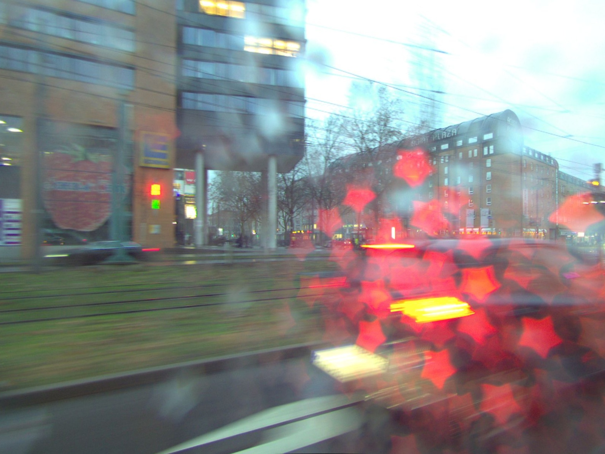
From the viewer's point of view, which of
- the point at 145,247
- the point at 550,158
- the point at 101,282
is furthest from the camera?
the point at 145,247

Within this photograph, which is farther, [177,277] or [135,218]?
[135,218]

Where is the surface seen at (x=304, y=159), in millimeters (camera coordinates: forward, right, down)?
(53778, 340, -9286)

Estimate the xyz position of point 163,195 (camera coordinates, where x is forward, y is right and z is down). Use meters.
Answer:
(34.27, -12.40, -2.69)

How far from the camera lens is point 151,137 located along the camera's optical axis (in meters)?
33.6

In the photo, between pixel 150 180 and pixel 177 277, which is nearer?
pixel 177 277

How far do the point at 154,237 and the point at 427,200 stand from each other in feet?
101

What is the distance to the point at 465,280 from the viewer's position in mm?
2611

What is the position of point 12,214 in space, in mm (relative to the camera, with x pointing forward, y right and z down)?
(29814, -22105, -907)

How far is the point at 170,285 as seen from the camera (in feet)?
38.5

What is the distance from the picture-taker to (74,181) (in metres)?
31.5

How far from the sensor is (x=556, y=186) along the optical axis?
16.3 metres

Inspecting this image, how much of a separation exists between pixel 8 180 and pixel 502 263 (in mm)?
36240

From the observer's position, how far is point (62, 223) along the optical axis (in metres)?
31.1

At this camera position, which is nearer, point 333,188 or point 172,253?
point 172,253

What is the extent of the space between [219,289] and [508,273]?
886 centimetres

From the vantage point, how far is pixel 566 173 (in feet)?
52.7

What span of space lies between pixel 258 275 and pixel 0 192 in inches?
1037

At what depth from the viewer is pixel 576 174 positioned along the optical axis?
15847 millimetres

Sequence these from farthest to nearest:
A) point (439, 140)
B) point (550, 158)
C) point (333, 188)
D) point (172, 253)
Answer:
point (333, 188) > point (172, 253) > point (550, 158) > point (439, 140)

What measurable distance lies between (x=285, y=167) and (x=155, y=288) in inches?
1524

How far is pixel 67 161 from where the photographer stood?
31330mm

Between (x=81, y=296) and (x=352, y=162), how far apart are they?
33618 millimetres
